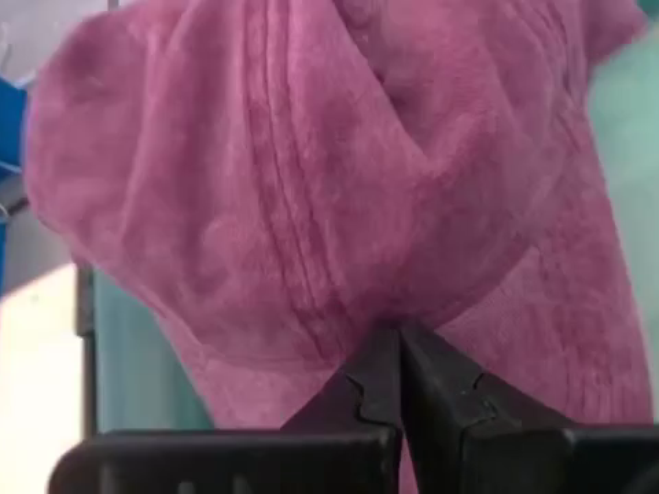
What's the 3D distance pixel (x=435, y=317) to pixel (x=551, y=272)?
1.4 inches.

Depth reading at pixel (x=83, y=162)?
5.0 inches.

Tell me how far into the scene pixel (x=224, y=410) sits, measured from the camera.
5.0 inches.

